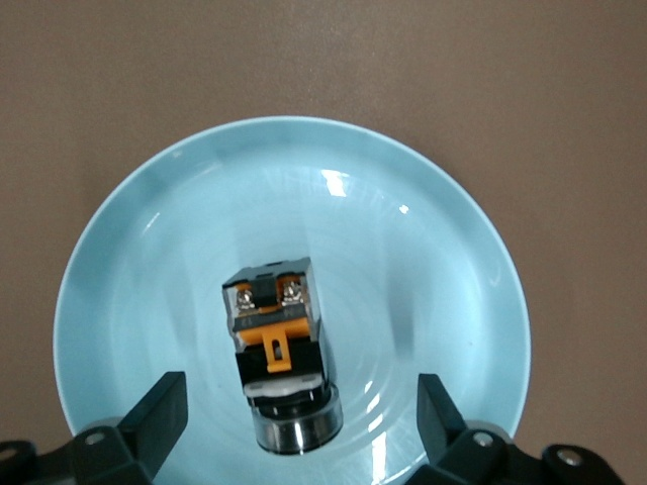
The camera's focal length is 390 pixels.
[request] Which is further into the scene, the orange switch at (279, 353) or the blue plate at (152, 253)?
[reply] The blue plate.
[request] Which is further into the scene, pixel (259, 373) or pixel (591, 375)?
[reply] Pixel (591, 375).
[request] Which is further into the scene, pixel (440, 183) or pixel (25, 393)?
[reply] Pixel (25, 393).
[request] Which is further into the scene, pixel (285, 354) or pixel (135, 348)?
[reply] Pixel (135, 348).
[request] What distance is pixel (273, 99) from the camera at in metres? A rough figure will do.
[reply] 0.16 meters.
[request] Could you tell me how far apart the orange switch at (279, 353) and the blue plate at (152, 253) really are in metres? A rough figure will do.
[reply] 0.07 meters.
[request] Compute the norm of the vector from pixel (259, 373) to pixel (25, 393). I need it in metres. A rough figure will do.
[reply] 0.12 meters.
